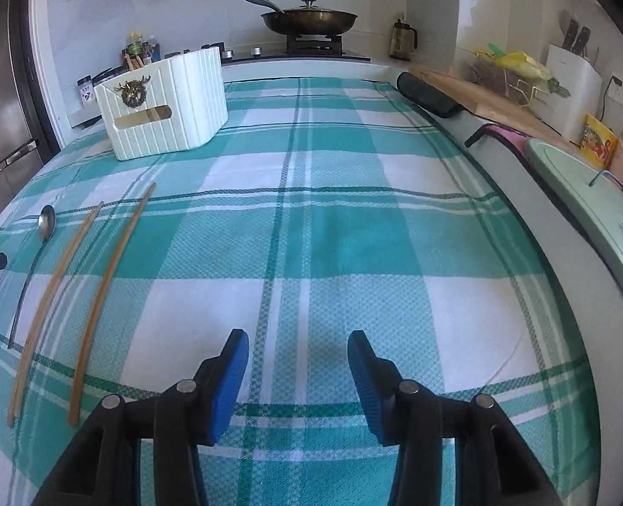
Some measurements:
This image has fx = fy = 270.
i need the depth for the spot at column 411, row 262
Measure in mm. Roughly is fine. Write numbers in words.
one hundred sixty-seven millimetres

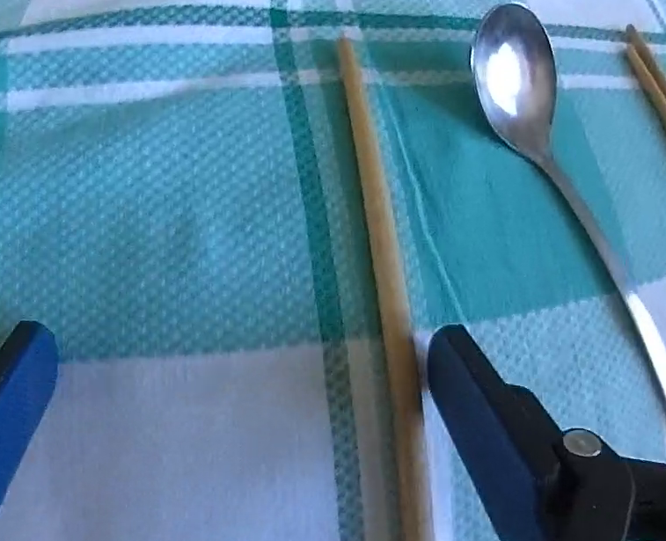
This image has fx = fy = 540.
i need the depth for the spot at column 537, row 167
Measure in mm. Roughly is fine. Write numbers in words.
one hundred fifty-two millimetres

